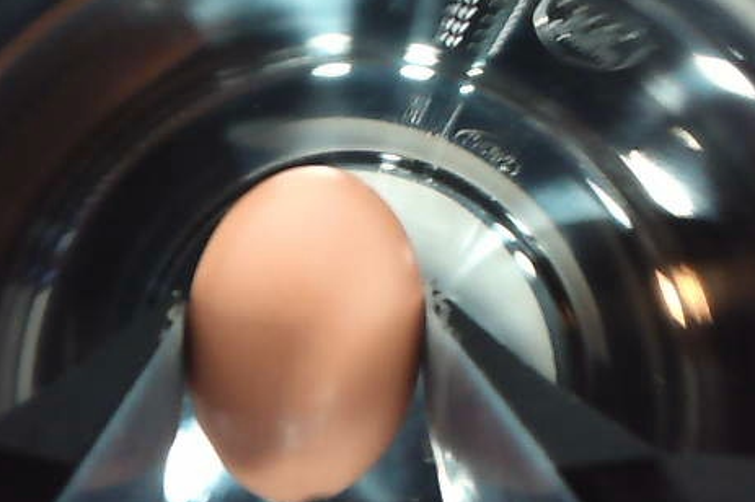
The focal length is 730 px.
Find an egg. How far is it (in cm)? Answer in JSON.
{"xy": [307, 299], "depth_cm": 11.2}
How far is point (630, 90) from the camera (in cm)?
17.8
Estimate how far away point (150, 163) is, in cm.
19.7
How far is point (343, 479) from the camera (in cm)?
11.4
